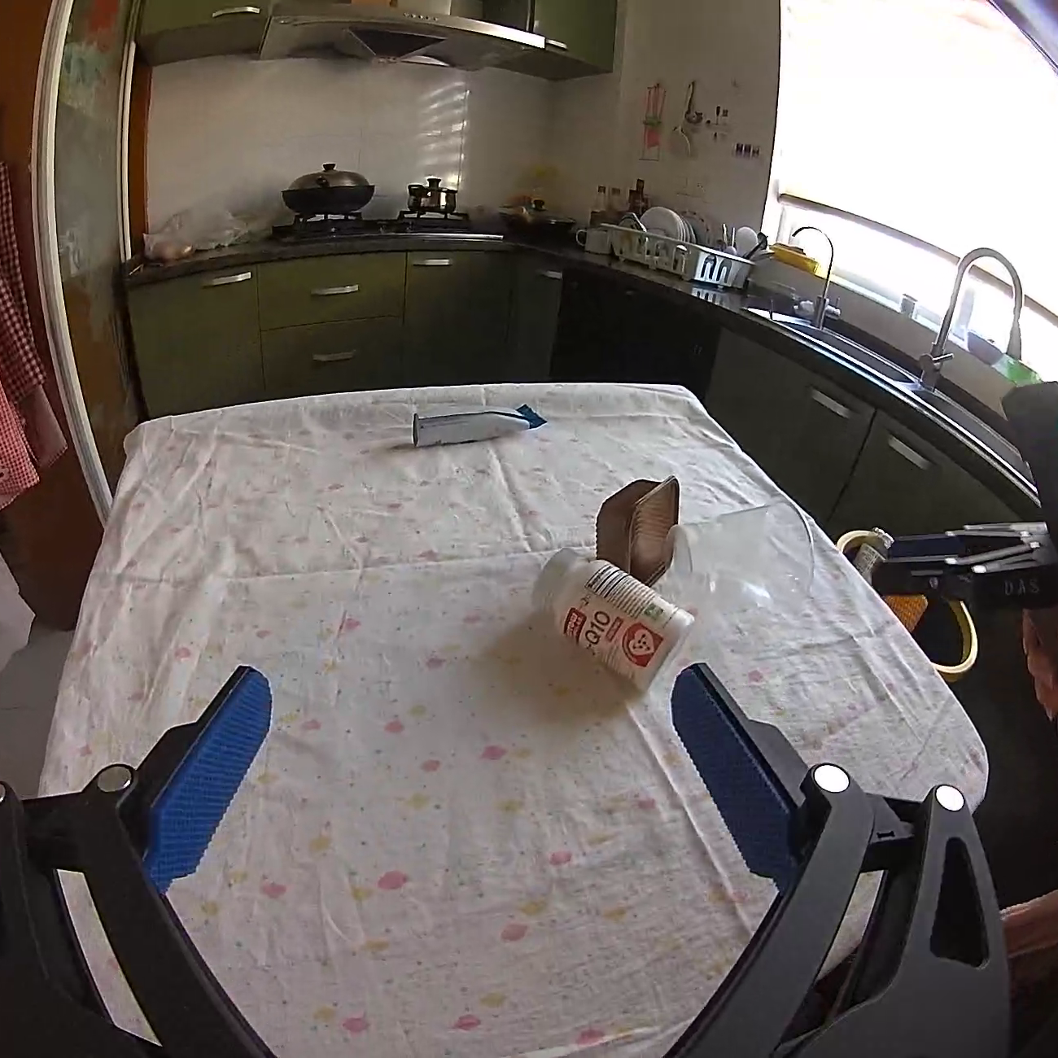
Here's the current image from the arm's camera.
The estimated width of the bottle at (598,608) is 1.7in.
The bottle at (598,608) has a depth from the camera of 9.5in.
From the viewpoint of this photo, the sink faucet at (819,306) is 38.8in away.
